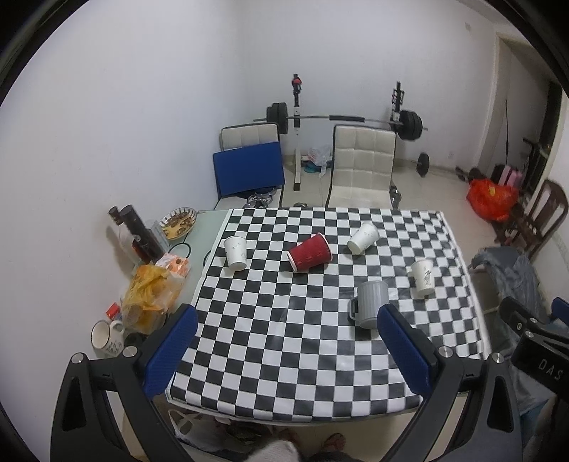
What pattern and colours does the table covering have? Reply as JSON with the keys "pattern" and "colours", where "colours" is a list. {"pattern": "checkered", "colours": ["black", "white"]}
what depth is the tabletop seen at (312, 391) at 40.4cm
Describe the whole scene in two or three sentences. A wide-angle view looks across a table in a white-walled room, with a few small objects spread over it, including a red one and several pale ones. Chairs stand around the far and right sides, and a barbell rests on a rack near the back wall. Dark gripper fingers reach in from the lower left and lower right.
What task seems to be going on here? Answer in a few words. Possibly picking up objects from a table
